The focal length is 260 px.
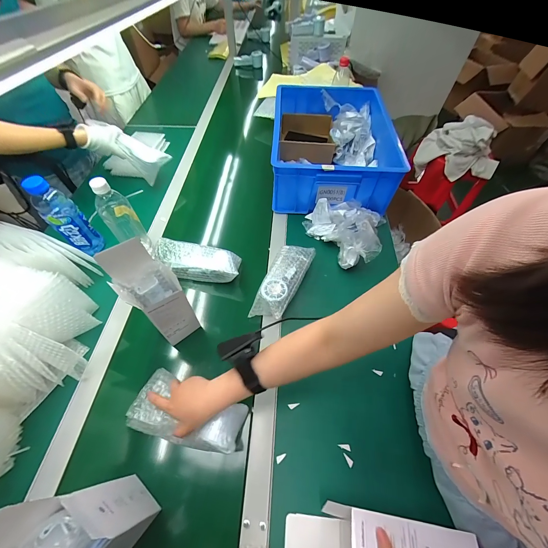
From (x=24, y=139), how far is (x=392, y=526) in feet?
3.377

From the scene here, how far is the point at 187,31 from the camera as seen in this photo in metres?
1.566

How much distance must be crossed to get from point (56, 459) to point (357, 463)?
0.522 m

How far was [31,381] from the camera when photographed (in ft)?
1.466

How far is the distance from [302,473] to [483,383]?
1.147 ft

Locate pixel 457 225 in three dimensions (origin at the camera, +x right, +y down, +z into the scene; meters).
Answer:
(0.165, -0.043, 0.231)

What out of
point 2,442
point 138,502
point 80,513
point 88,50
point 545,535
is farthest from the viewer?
point 88,50

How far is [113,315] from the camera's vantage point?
0.563 m

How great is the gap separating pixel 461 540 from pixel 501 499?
19.0 centimetres

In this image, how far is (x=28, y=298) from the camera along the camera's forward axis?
477 millimetres

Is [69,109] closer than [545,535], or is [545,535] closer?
[545,535]

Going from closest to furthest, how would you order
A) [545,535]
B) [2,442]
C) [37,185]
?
1. [545,535]
2. [2,442]
3. [37,185]

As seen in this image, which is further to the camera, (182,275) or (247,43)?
(247,43)

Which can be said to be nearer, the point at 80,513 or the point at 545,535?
the point at 545,535

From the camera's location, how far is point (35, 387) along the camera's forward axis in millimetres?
458

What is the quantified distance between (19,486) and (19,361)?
0.198 meters

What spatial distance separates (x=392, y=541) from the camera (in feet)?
1.107

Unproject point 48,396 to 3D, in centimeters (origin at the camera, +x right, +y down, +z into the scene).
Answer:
(-42.3, 23.0, 48.4)

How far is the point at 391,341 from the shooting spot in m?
0.302

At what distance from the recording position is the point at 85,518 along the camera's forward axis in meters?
0.272

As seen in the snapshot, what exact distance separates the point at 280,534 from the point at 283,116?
1.102 m

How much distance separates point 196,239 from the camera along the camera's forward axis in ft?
7.866

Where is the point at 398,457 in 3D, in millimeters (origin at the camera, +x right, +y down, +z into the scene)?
(214, 314, 440)
